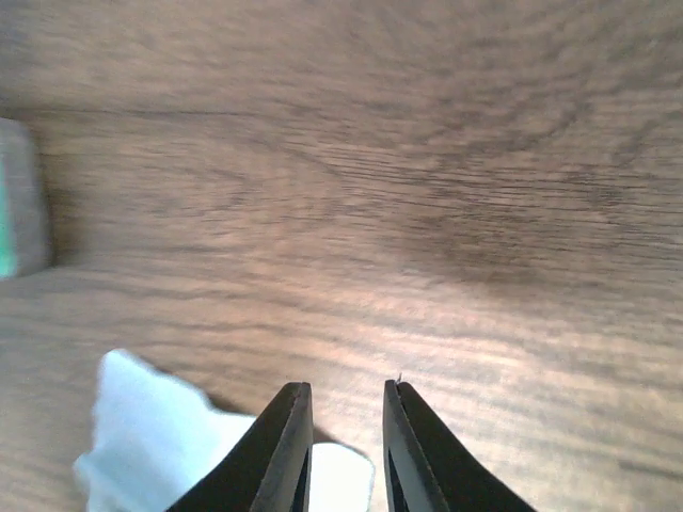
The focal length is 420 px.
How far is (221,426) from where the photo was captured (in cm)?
16.7

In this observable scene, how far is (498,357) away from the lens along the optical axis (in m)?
0.123

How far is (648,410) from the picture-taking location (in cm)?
11.2

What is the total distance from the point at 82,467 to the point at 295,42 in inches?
8.63

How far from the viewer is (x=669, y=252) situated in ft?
0.340

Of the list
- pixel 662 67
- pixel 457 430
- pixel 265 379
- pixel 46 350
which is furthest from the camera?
pixel 46 350

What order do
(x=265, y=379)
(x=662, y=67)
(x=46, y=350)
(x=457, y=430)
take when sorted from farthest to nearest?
(x=46, y=350) > (x=265, y=379) > (x=457, y=430) > (x=662, y=67)

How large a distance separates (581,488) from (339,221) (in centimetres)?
10.7

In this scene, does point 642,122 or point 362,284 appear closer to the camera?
point 642,122

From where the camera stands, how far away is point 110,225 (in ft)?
0.552

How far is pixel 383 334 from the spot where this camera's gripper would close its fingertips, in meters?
0.043

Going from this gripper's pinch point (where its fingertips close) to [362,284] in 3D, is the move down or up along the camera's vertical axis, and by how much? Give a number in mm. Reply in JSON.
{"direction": "up", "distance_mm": 25}

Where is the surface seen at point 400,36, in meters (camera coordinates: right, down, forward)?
(0.017, -0.062, 0.116)

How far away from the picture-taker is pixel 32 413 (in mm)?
211

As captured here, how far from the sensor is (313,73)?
127 mm

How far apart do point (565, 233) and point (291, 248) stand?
0.082 meters

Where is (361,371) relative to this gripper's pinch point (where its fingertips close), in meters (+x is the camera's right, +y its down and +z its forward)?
(0.006, 0.005, 0.045)

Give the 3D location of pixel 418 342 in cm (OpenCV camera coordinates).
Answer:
(2.5, 2.7, 13.1)

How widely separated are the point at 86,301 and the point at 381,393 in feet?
0.441

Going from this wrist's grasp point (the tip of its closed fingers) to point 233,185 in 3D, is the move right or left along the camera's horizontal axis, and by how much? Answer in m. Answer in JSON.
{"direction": "left", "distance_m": 0.038}

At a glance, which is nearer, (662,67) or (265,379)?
(662,67)

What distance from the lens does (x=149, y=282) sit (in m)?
0.166

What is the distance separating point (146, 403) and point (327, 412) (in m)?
0.086

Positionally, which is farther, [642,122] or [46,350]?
[46,350]

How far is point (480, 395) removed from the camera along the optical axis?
0.418 feet

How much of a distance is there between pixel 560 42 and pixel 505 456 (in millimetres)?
118

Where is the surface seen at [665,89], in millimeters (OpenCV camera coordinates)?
(77, -40, 98)
